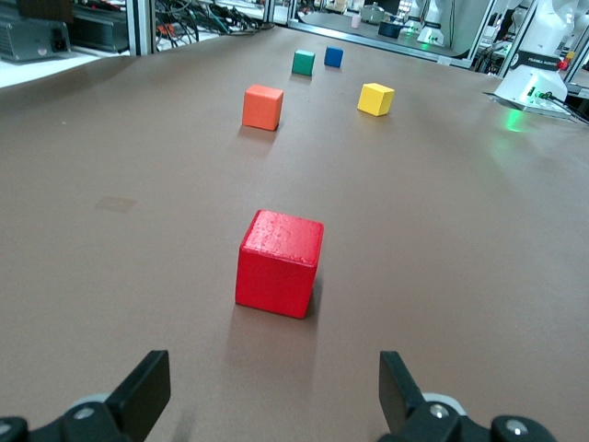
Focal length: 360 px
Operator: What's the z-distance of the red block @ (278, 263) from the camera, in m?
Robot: Estimated at 0.222 m.
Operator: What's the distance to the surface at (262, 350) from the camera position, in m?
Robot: The surface at (262, 350) sits about 0.217 m away.
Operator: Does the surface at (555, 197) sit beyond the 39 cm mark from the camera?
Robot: yes
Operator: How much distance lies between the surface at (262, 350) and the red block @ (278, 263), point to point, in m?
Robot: I get 0.053 m.
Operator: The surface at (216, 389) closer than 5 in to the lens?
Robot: no
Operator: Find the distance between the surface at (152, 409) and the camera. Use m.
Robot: Depth: 0.133 m.
